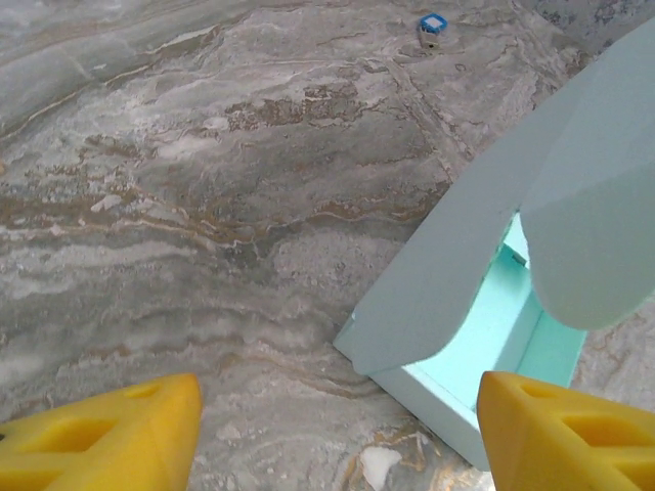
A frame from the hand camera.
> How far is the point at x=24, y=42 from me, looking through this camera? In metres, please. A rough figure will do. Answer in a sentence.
The distance from the camera to the point at x=24, y=42 is 0.27 metres.
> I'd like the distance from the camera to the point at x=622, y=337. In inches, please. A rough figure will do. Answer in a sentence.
In this image, the depth of the point at x=622, y=337 is roughly 11 inches.
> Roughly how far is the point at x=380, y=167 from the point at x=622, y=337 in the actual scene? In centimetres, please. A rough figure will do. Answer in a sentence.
The 3D distance between the point at x=380, y=167 and the point at x=622, y=337 comes to 22 centimetres.
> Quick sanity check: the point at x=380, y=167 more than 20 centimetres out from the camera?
Yes
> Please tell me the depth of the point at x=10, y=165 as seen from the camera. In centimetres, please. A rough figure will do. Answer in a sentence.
Measured from the camera, the point at x=10, y=165 is 22 centimetres away.
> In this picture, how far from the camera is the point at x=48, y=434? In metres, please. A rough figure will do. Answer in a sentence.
From where the picture was taken, the point at x=48, y=434 is about 0.07 metres away.
